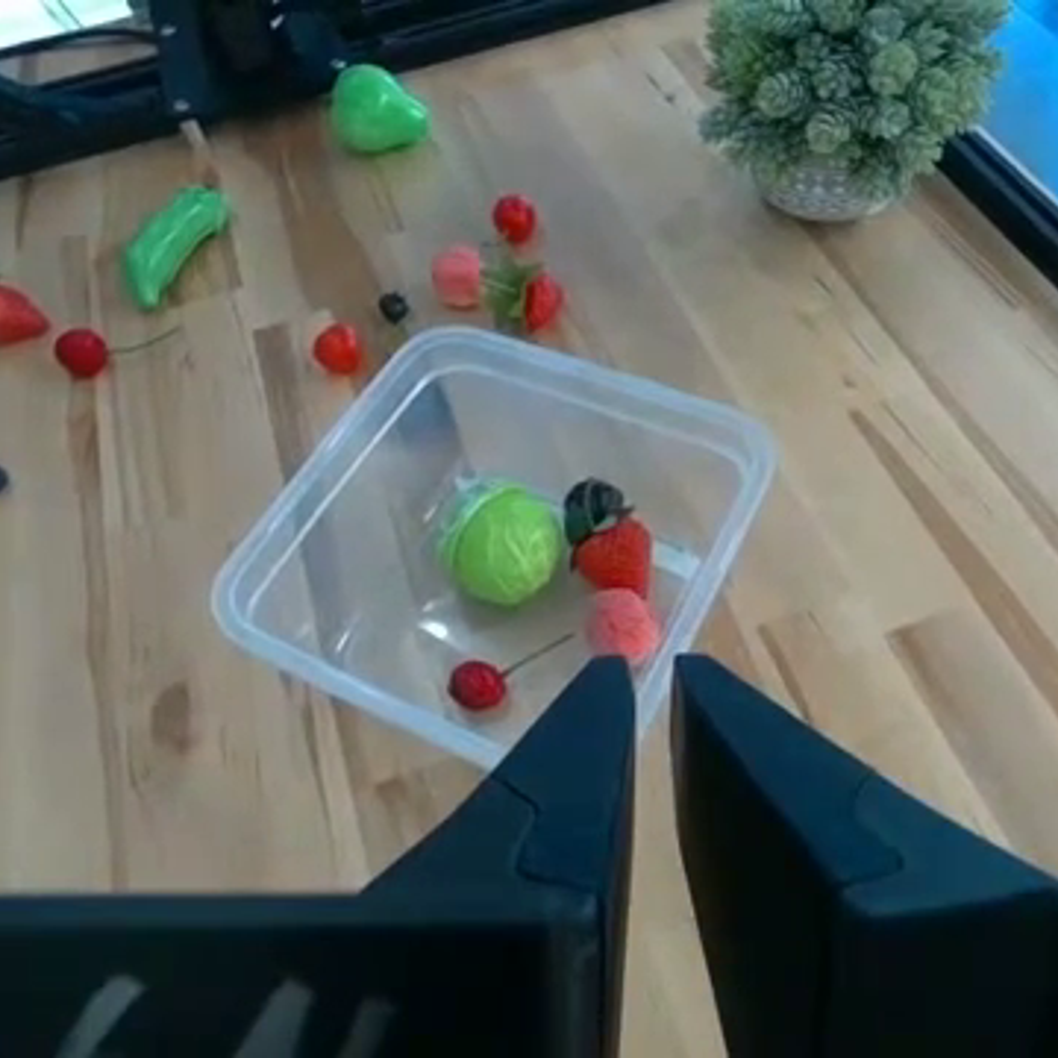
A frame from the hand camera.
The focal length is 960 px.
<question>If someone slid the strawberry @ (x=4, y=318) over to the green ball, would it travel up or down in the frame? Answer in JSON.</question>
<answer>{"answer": "down"}</answer>
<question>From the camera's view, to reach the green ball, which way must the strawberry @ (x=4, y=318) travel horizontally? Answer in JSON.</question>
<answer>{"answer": "right"}</answer>
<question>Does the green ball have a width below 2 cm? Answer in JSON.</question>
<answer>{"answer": false}</answer>
